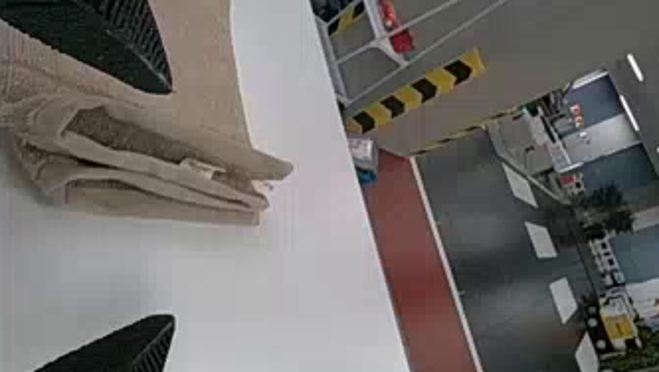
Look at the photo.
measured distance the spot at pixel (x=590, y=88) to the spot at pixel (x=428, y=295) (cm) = 1173.3
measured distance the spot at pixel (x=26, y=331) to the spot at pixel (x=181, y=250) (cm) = 10.0
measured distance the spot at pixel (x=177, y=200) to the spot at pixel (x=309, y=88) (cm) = 27.8
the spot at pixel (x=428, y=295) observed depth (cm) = 252.2
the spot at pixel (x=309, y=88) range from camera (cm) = 51.6
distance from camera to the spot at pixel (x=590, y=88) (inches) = 457.3
